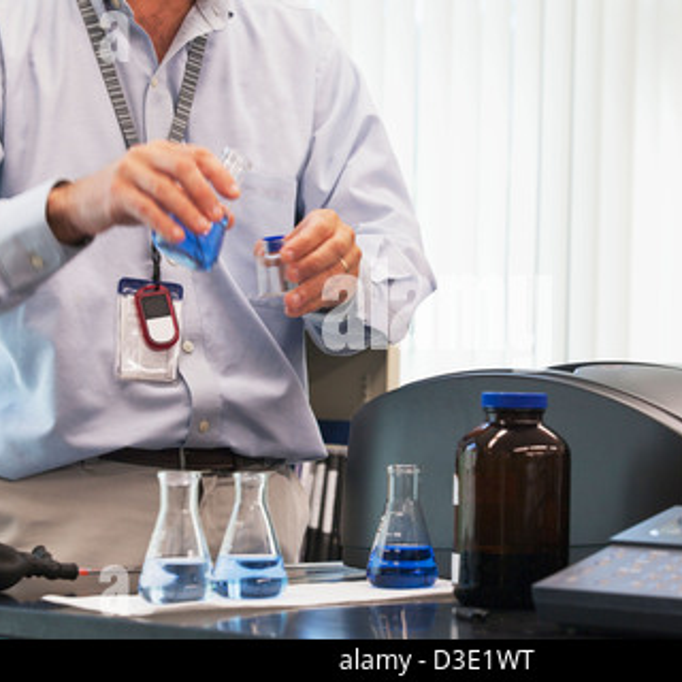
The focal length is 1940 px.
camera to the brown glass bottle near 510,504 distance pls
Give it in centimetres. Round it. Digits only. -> 165
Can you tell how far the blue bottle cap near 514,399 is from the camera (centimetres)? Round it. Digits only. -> 166
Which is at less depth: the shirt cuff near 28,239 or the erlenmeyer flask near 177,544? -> erlenmeyer flask
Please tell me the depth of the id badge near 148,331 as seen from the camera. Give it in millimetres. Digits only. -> 2112
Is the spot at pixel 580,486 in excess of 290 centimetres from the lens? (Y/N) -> N
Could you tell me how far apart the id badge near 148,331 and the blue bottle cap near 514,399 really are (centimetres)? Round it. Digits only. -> 59
